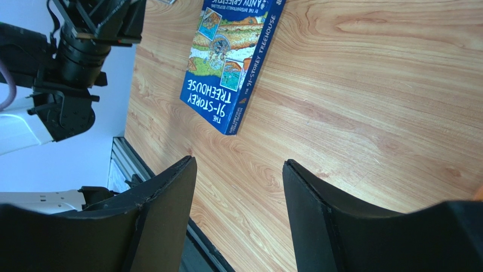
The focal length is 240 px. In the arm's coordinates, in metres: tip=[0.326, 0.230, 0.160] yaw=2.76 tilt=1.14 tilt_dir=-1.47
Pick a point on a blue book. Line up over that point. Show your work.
Blue book: at (237, 25)
Going straight down, the gripper lands at: (339, 156)
Gap right in the image ≈ -0.119 m
Gap up in the image ≈ 0.172 m
Image right, in the arm's axes = (cos(yaw), sin(yaw)) = (cos(2.76), sin(2.76)) = (-0.928, 0.372)
Image up, in the arm's axes = (-sin(yaw), cos(yaw)) = (-0.372, -0.928)
Move = gap right × image right + gap up × image up = -0.119 × (-0.928, 0.372) + 0.172 × (-0.372, -0.928) = (0.046, -0.204) m
New position = tip + move = (0.326, 0.230) + (0.046, -0.204) = (0.372, 0.026) m
Distance to move = √(0.046² + (-0.204)²) = 0.209 m
Already lined up (within 0.02 m)? 0.209 ≥ 0.02, so no
